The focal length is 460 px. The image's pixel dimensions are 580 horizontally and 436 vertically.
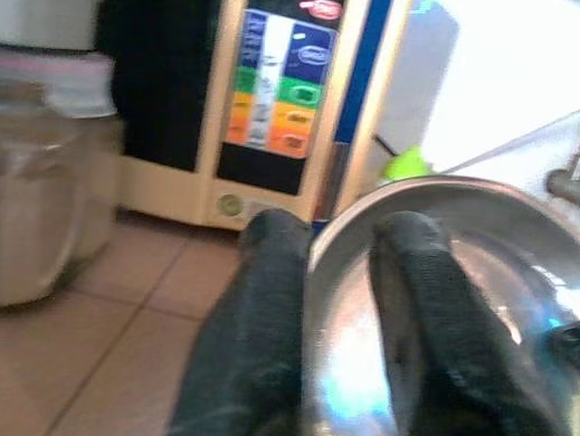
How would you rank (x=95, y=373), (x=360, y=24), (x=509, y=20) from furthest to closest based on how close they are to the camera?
(x=509, y=20) → (x=360, y=24) → (x=95, y=373)

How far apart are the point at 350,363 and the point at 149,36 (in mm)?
280

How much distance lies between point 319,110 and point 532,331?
8.47 inches

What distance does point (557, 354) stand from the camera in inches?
8.32

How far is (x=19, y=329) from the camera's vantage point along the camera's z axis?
0.841 feet

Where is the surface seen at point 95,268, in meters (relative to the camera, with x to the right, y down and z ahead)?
(-0.138, 0.036, 0.325)

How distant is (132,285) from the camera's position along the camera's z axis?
318 millimetres

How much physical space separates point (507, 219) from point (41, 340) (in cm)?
25.4

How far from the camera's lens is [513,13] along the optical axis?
47.1cm

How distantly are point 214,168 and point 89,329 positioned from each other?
0.498ft

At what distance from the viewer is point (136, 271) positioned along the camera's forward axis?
1.100ft

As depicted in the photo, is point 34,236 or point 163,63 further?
point 163,63

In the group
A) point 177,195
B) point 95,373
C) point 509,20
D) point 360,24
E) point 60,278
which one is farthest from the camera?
point 509,20

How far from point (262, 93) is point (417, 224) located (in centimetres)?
27.4

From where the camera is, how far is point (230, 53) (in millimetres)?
335

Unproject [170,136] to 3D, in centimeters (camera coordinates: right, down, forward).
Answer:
(-9.4, -6.4, 35.6)

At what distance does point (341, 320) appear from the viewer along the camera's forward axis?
177 mm

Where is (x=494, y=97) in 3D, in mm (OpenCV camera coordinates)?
(233, -137, 499)

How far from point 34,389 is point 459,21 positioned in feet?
1.630

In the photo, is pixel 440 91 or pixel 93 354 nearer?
pixel 93 354

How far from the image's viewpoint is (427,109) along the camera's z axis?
506 millimetres

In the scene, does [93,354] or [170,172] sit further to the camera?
[170,172]

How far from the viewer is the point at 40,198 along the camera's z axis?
0.243 metres
